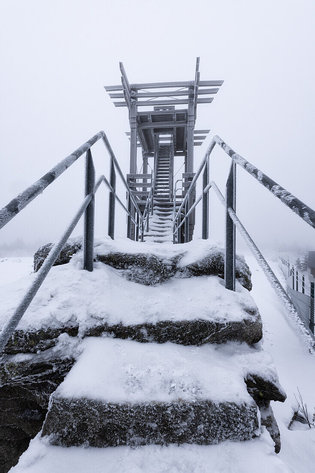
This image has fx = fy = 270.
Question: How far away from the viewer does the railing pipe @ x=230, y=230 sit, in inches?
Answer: 90.1 in

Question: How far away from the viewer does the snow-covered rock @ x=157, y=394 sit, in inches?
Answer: 58.4 in

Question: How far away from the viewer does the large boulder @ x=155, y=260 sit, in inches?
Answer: 97.5 in

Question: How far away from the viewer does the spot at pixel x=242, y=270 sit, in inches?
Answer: 97.2 in

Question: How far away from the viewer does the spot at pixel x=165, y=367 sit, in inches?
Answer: 63.9 in

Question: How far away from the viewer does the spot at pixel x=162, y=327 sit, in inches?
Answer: 73.4 in

